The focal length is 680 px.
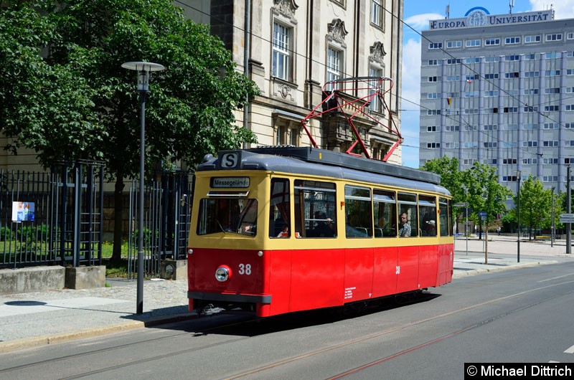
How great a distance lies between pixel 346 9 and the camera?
35750 millimetres

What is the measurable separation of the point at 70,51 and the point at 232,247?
1307cm

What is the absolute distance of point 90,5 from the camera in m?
21.4

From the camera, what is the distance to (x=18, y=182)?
49.9ft

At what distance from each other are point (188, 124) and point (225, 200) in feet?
31.1

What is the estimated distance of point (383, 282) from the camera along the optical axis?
559 inches

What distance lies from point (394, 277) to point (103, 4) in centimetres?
1296

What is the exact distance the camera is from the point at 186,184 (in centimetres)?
1950

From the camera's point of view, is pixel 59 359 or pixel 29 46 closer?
pixel 59 359

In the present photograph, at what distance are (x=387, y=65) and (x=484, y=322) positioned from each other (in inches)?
1162

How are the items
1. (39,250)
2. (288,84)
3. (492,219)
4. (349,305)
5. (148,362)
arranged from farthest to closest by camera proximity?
(492,219) → (288,84) → (39,250) → (349,305) → (148,362)

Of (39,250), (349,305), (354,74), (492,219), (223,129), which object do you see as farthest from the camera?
(492,219)

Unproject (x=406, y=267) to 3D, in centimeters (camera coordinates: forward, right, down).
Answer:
(1521, 268, 173)

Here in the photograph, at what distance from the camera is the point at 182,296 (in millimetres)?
15664

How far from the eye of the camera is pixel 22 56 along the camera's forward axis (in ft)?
55.8

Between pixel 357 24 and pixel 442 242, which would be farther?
pixel 357 24

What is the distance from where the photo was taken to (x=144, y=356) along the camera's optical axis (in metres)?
9.15

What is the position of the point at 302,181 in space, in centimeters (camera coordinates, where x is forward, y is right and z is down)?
(1177, 27, -14)

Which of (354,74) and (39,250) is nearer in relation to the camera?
(39,250)

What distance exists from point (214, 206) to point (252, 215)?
2.68 feet

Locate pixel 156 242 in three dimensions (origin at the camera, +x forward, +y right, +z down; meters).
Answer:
(19.36, -3.72, 1.50)

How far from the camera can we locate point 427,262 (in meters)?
16.4

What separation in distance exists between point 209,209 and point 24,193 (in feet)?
19.6
